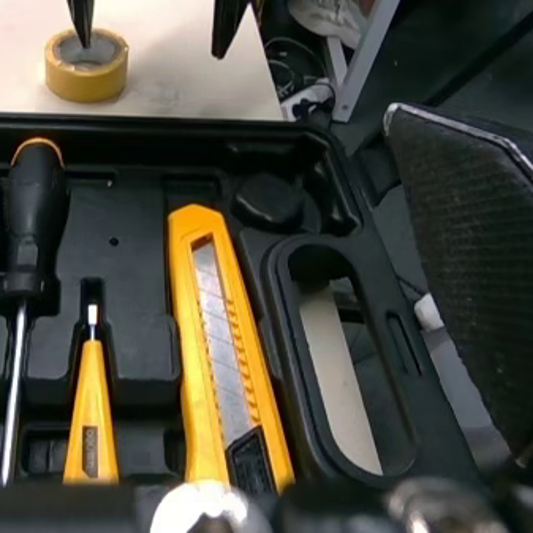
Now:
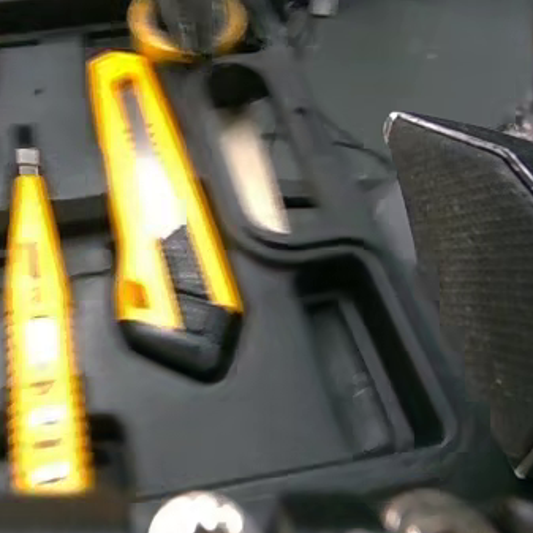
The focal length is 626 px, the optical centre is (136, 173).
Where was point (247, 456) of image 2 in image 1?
out of view
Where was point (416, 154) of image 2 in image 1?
on the gripper
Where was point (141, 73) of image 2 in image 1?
[221, 234]
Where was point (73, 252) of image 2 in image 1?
[144, 440]
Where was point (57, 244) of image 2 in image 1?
[127, 428]
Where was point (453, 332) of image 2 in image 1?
on the gripper
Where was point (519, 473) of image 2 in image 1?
on the gripper
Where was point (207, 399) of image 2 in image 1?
out of view
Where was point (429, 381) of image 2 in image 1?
out of view
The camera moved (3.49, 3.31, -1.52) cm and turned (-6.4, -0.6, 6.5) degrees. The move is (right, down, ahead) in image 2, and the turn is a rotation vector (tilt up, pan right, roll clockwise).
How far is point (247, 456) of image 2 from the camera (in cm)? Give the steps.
Same point in image 1: out of view, so can't triangulate
Estimated depth ≈ 17.4 cm
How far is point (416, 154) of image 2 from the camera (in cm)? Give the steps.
Same point in image 1: it moves with the camera, so can't triangulate
Estimated depth ≈ 9.2 cm
